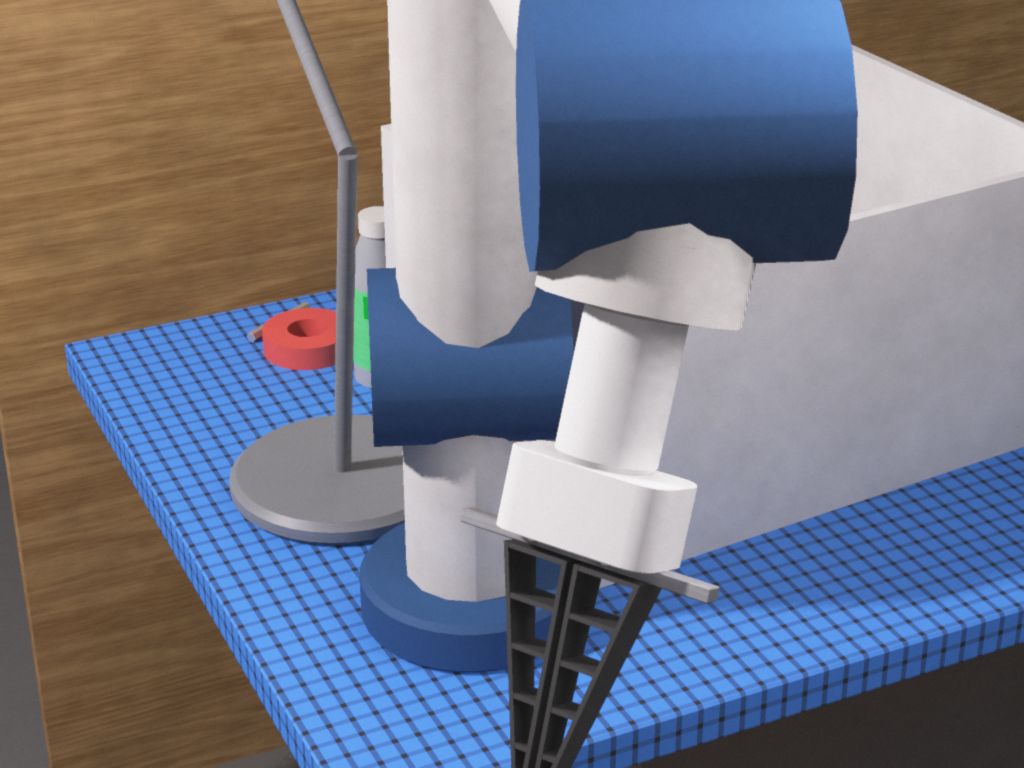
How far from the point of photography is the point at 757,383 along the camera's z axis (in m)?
1.295

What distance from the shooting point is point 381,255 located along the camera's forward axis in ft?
4.895

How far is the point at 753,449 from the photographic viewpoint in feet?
4.327

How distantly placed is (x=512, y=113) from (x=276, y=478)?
0.424 metres

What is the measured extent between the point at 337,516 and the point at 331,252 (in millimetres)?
720

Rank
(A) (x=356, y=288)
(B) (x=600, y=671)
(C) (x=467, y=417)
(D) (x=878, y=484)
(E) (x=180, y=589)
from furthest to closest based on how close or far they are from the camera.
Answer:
1. (E) (x=180, y=589)
2. (A) (x=356, y=288)
3. (D) (x=878, y=484)
4. (C) (x=467, y=417)
5. (B) (x=600, y=671)

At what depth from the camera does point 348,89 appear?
1.955 meters

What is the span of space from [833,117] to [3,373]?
1352 mm

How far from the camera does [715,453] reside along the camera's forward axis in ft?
4.274

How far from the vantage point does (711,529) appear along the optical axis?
133.1 centimetres

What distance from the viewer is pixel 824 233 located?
74.6cm

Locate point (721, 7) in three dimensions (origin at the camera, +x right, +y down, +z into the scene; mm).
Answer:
(77, -139, 738)

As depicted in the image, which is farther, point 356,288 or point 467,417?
point 356,288

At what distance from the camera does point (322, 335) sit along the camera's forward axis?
1.577 metres

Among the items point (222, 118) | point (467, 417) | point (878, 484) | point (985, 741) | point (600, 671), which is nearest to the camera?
point (600, 671)

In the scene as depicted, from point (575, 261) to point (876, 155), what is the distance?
2.856ft

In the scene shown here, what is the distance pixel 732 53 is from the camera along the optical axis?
2.377 ft

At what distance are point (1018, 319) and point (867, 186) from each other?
23.4 cm

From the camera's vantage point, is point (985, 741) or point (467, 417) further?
point (985, 741)

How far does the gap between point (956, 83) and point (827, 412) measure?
105.5 cm

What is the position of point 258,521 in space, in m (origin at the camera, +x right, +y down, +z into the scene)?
(-0.172, 0.093, 1.356)

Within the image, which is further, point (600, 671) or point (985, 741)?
point (985, 741)

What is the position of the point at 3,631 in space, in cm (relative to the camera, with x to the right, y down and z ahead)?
(-63.1, 30.7, 248.0)
